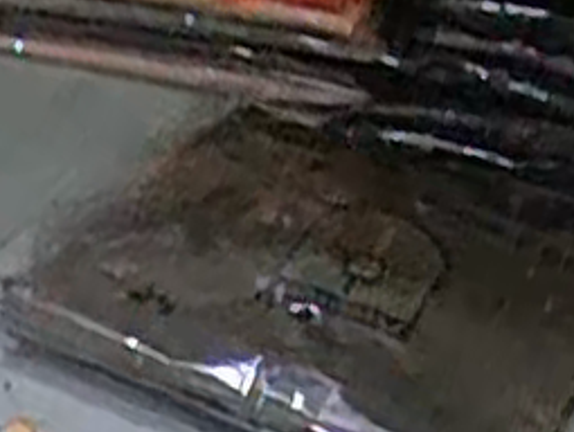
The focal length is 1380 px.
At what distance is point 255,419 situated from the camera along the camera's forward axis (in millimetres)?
495

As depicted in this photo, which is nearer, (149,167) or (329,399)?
(329,399)

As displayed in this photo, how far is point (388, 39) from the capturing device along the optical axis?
0.65 metres

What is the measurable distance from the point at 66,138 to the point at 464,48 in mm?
230

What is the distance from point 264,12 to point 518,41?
0.12 metres

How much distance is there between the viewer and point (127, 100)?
73.0 cm

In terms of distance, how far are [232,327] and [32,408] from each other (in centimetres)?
7.8

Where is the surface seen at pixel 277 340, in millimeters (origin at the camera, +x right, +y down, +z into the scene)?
(-3, 47, 519)

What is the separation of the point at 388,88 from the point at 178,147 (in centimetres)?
10.4

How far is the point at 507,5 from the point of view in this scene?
2.037 feet

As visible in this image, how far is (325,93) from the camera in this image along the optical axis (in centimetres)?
68.0

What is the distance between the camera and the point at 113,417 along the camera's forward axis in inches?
19.92

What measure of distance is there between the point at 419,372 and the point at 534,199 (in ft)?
0.45

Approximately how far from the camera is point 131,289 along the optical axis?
0.54 metres

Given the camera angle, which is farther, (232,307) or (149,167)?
(149,167)

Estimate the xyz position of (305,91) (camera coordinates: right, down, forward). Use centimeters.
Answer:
(0.9, -6.2, 68.8)

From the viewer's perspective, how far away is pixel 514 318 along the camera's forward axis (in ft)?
1.82

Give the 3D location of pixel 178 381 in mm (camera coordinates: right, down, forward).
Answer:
(-40, 61, 511)

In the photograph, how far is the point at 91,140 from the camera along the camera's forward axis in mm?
747

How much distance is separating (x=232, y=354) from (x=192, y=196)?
0.15m

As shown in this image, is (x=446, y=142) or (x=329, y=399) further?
(x=446, y=142)
